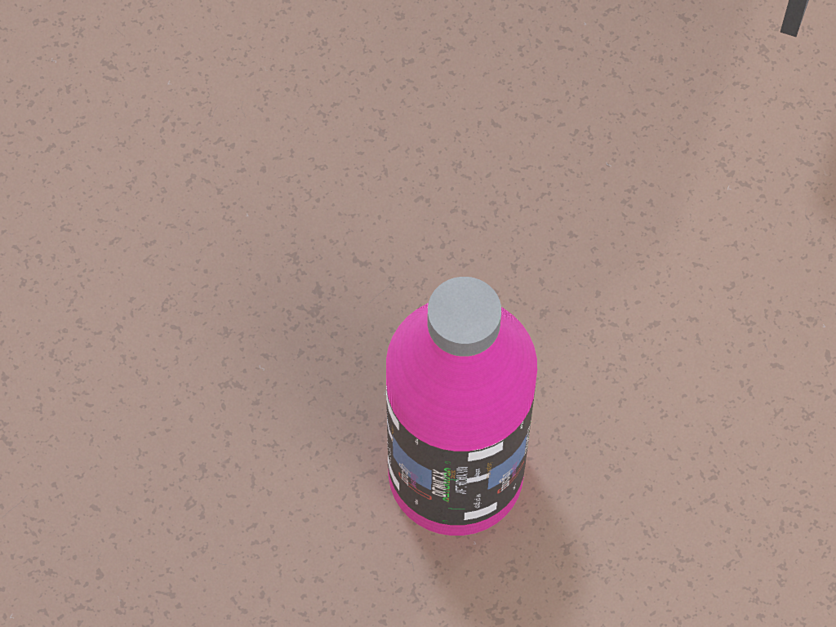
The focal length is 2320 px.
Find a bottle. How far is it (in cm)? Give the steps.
Pixel: (459, 409)
Opposite edges: (387, 406), (532, 406)
Apparent size = 532 - 387 = 145 px
Actual size ~ 6.3 cm
Depth = focal length * actual size / apparent size = 2320 * 6.3 / 145 = 100.8 cm
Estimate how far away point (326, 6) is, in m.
1.218
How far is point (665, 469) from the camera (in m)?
1.111
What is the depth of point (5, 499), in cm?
110.3
